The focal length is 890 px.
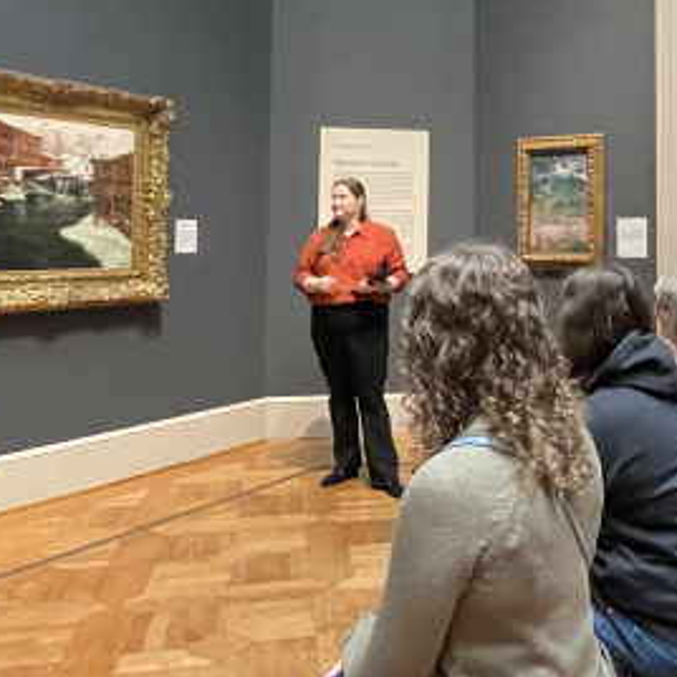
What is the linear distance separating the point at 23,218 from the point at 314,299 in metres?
1.59

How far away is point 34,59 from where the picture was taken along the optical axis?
16.1ft

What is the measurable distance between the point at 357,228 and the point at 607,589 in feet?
11.3

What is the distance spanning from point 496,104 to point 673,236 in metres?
1.68

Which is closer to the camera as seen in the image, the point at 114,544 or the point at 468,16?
the point at 114,544

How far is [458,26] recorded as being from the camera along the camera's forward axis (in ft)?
20.7

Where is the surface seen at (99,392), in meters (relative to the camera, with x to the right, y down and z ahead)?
(-1.32, 0.27, 5.45)

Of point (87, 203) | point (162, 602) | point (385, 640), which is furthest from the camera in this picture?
point (87, 203)

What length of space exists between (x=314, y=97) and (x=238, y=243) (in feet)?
3.86

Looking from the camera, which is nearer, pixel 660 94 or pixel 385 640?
pixel 385 640

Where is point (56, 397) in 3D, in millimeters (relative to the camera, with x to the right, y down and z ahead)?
(-1490, 285, 5237)

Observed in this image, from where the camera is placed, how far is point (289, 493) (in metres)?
5.19

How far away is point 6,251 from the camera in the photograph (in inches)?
193

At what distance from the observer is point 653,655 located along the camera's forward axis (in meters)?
1.92

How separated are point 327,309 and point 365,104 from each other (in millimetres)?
1854

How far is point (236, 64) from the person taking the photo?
238 inches

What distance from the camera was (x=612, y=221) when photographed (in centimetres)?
577

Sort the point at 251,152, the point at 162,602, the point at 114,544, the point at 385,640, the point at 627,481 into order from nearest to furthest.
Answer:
the point at 385,640
the point at 627,481
the point at 162,602
the point at 114,544
the point at 251,152

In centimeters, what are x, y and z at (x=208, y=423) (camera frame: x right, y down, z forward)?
(-80, 51, 605)

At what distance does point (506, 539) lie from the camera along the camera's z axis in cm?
124

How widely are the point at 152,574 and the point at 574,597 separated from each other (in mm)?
2949

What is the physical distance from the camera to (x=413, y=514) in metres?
1.27
